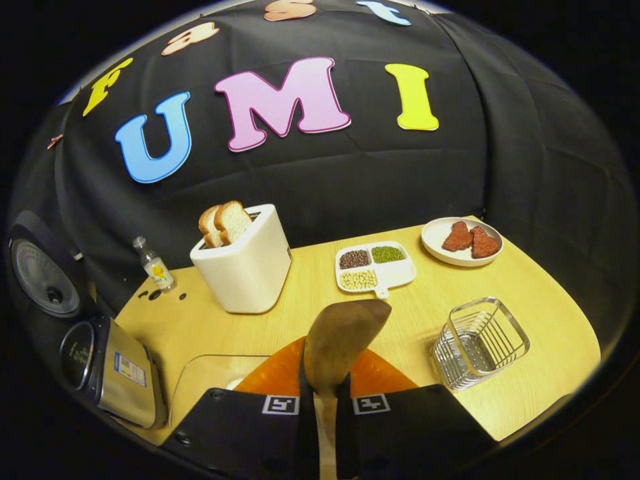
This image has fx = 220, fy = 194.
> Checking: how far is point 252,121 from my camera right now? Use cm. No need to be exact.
Relative to the camera, point 252,121 sits at a depth of 48cm.
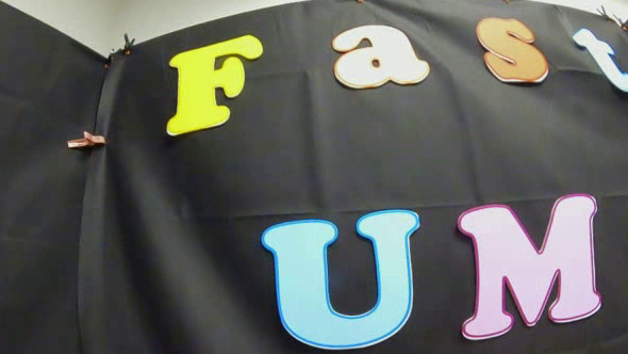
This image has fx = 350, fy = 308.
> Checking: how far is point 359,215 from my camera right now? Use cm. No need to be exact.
Relative to the camera, point 359,215 sits at a depth of 69cm.
